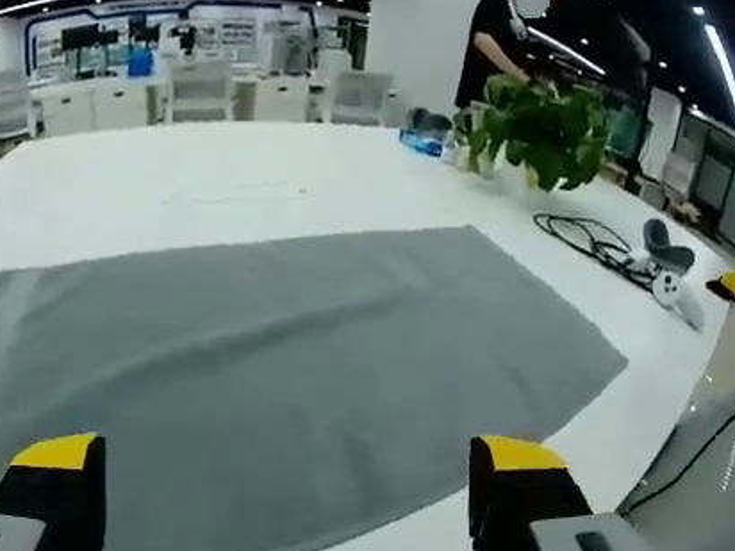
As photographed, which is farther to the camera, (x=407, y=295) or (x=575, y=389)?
(x=407, y=295)

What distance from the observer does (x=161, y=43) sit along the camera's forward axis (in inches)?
102.97

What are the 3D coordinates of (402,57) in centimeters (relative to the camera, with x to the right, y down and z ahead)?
(42.5, -217.3, 336.7)

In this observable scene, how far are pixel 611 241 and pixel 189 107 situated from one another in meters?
2.690

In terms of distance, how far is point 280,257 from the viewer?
0.425 m

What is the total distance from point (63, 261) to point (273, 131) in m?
0.746

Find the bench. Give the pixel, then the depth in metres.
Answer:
[156, 202], 0.491 metres

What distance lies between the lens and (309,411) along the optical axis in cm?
25.8

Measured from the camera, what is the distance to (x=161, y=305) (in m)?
0.314

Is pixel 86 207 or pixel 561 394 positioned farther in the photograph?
pixel 86 207

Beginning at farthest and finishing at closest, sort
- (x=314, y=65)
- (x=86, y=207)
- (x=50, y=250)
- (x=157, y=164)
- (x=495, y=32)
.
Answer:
(x=314, y=65), (x=495, y=32), (x=157, y=164), (x=86, y=207), (x=50, y=250)

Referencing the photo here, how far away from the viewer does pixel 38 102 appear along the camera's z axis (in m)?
1.683

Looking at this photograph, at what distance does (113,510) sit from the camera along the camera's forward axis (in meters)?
0.152

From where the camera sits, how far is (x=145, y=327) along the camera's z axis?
0.286 m

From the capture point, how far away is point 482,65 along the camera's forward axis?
161.0cm

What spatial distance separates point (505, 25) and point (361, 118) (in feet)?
5.190

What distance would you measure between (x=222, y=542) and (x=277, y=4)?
683.6 cm

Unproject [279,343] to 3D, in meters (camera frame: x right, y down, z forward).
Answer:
(-0.074, 0.057, 0.310)
